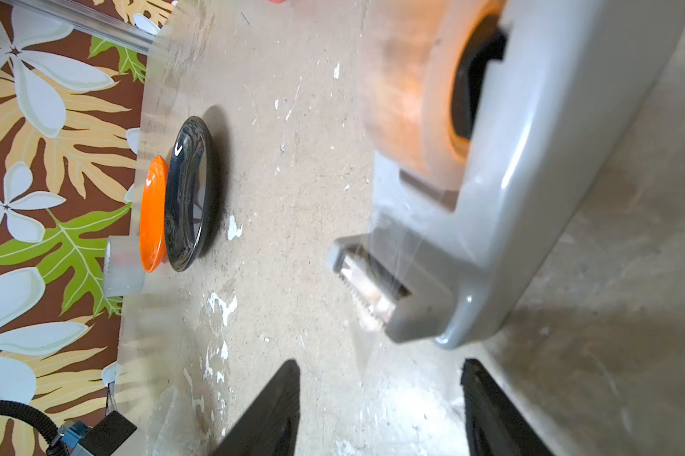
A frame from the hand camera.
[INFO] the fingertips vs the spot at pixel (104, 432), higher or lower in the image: higher
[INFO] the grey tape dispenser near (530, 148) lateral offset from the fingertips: right 1.2 inches
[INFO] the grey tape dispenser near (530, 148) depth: 2.4 inches
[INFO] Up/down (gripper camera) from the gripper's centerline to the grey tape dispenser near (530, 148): up
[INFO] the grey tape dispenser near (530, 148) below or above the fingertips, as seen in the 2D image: above
